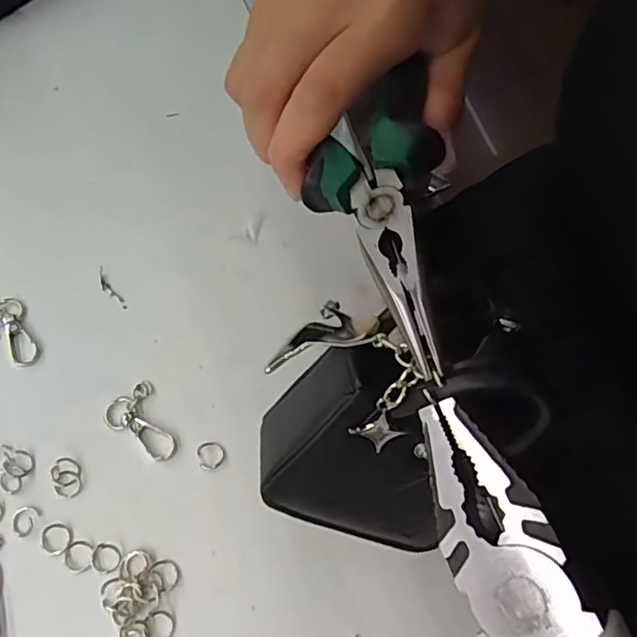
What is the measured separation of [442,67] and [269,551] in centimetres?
20.6

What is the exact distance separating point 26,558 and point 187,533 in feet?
0.226

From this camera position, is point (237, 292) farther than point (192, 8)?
No

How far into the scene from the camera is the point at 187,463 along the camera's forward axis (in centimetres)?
25.7

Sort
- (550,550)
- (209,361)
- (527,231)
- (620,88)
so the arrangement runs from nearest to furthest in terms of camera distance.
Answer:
1. (550,550)
2. (209,361)
3. (620,88)
4. (527,231)

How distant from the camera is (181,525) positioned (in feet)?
0.804

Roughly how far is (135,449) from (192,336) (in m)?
0.062

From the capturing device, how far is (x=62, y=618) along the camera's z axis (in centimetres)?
22.9

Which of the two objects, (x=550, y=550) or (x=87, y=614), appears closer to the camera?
(x=550, y=550)

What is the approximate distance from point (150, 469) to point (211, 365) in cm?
5.7

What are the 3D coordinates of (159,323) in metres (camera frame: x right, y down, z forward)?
(-0.083, 0.003, 0.288)

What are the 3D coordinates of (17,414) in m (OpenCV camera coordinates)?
(-0.145, 0.046, 0.265)

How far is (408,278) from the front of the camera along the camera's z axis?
0.558 ft

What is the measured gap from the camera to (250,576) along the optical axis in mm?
240

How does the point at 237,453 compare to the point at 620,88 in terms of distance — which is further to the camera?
the point at 620,88

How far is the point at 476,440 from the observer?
6.00 inches

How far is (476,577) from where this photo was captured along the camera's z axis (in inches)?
5.86

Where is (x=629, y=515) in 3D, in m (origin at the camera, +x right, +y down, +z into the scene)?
(0.213, 0.135, 0.403)

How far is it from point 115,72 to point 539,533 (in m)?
0.424

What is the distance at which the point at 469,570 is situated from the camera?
150 millimetres

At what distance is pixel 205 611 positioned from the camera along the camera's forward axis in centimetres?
23.2

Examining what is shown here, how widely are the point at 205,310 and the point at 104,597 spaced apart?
13.7 cm

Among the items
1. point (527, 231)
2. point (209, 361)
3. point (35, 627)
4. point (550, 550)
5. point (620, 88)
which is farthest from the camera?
point (527, 231)
